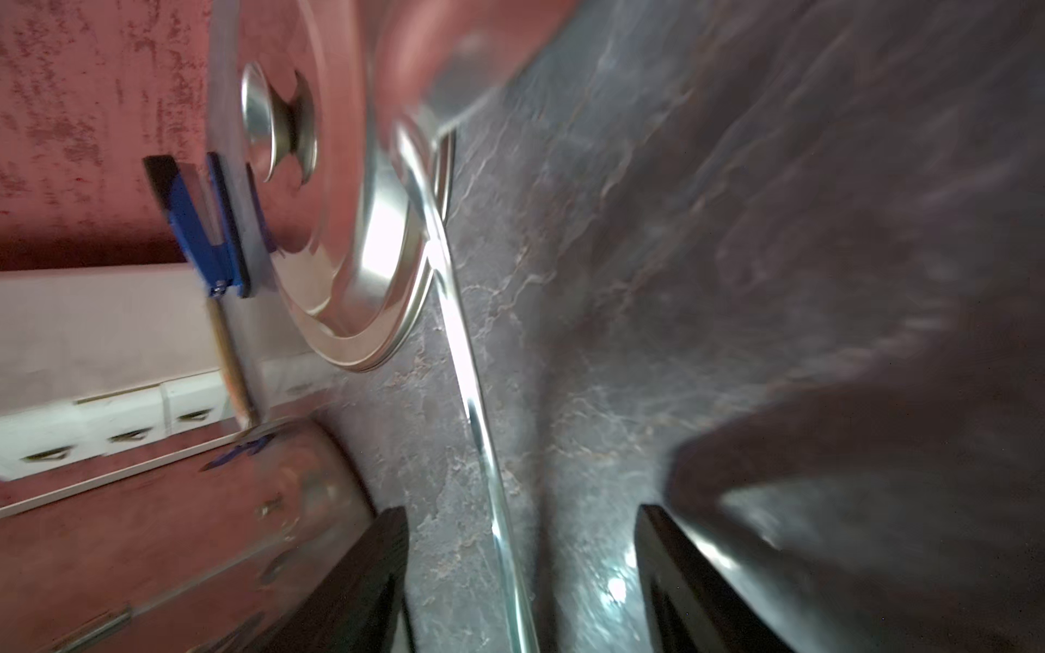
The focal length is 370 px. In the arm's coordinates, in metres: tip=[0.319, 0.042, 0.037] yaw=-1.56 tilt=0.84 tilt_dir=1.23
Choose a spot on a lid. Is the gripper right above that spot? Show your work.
Lid: at (343, 241)
Where the gripper would land: (589, 476)
Gap right in the image ≈ -0.133 m
Gap up in the image ≈ 0.067 m
Image right, in the arm's axes = (cos(yaw), sin(yaw)) = (cos(-1.56), sin(-1.56)) = (0.011, -1.000)
Image up, in the arm's axes = (-sin(yaw), cos(yaw)) = (1.000, 0.011)
Move = gap right * image right + gap up * image up = -0.133 * (0.011, -1.000) + 0.067 * (1.000, 0.011) = (0.066, 0.134) m
New position = tip + move = (0.319, 0.042) + (0.066, 0.134) = (0.385, 0.176) m
Distance to move = sqrt(0.066^2 + 0.134^2) = 0.149 m
Lined up (within 0.02 m)? 0.149 >= 0.02, so no
